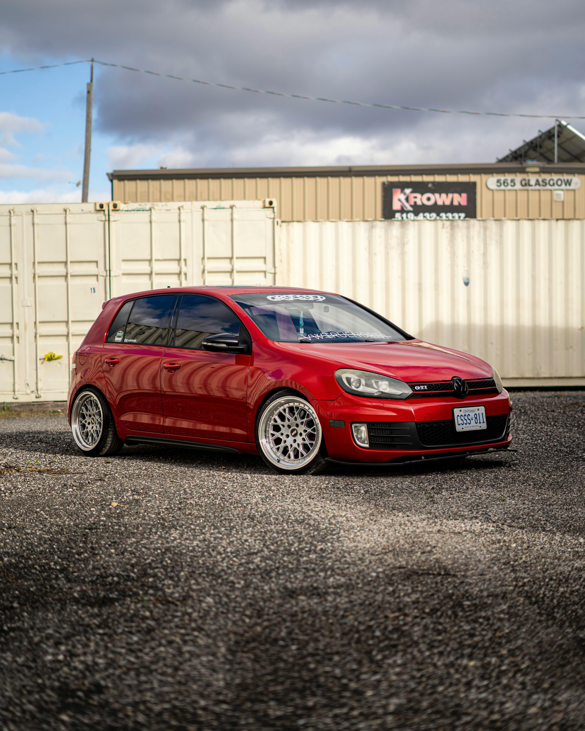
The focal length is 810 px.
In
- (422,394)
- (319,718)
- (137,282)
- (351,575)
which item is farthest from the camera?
(137,282)

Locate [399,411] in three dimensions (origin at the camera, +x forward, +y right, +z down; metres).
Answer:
(5.60, 0.74, 0.32)

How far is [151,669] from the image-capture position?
2.48m

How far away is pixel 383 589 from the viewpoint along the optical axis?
10.4 feet

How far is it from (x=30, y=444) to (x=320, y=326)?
11.1 ft

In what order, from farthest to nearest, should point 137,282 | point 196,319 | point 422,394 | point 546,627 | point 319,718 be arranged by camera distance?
point 137,282
point 196,319
point 422,394
point 546,627
point 319,718

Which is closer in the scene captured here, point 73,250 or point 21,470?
point 21,470

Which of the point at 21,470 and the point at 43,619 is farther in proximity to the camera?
the point at 21,470

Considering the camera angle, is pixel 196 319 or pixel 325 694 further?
pixel 196 319

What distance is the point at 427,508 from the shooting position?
184 inches

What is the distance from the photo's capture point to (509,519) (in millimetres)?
4367

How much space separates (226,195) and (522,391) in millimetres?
9873

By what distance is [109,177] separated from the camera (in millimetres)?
20438

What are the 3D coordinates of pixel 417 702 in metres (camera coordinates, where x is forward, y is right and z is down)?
(2.26, 0.35, 0.94)

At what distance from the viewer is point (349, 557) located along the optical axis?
3.63 metres

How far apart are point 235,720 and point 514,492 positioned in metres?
3.35

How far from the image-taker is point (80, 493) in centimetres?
527

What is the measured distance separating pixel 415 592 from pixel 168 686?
3.74ft

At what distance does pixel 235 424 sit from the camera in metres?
6.21

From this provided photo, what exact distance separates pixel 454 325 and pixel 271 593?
397 inches

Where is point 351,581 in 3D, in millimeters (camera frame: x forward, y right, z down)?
(3275, 238, 872)

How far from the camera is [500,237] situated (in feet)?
42.0

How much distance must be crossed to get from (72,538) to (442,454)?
2.74 metres
